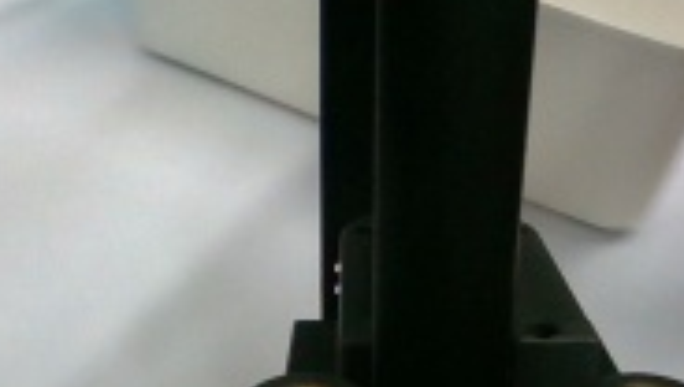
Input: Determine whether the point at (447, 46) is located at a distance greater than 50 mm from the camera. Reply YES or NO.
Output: YES
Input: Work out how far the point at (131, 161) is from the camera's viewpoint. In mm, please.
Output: 357 mm
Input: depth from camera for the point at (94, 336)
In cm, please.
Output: 28.3 cm
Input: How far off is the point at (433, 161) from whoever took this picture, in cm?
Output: 6.7 cm
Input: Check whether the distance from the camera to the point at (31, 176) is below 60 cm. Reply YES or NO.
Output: YES
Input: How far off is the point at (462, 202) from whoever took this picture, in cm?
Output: 6.8 cm
